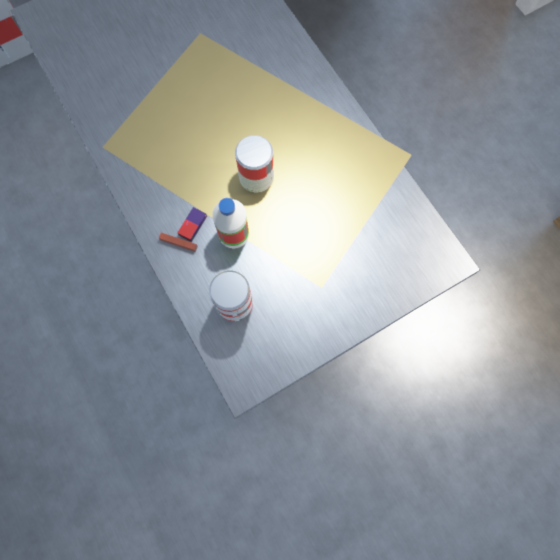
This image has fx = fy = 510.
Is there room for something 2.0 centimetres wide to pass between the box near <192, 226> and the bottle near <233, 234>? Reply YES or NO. YES.
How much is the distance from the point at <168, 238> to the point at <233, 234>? 15.3 centimetres.
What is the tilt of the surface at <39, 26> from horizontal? 0 deg.
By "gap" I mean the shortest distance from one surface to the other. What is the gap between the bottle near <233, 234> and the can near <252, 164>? 6.7 centimetres.
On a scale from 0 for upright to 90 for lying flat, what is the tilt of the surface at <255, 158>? 90 deg.
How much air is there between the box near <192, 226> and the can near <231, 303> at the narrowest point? 12.1 centimetres.
